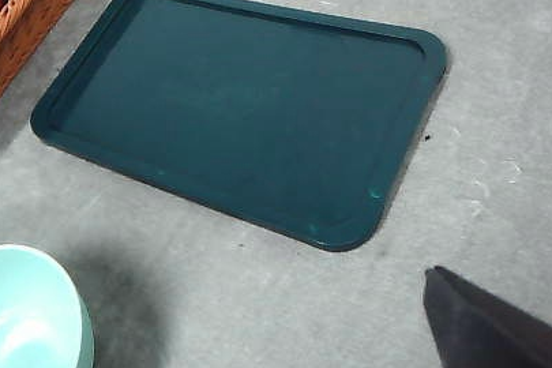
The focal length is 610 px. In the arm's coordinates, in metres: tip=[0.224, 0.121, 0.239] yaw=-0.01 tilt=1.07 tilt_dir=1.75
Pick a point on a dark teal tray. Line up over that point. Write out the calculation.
Dark teal tray: pixel (243, 108)
Spot straight below the gripper: below the picture
Offset right in the picture ≈ -0.036 m
Offset up in the picture ≈ 0.220 m
Picture right, in the arm's axes = (cos(yaw), sin(yaw)) = (cos(-0.01), sin(-0.01)) = (1.000, -0.010)
Picture up, in the arm's axes = (-sin(yaw), cos(yaw)) = (0.010, 1.000)
Move = offset right * picture right + offset up * picture up = -0.036 * (1.000, -0.010) + 0.220 * (0.010, 1.000) = (-0.034, 0.220) m
New position = tip + move = (0.224, 0.121) + (-0.034, 0.220) = (0.190, 0.341) m
Length of the move = sqrt((-0.034)^2 + 0.220^2) = 0.223 m
Lined up before the move (within 0.02 m)? 0.223 >= 0.02, so no
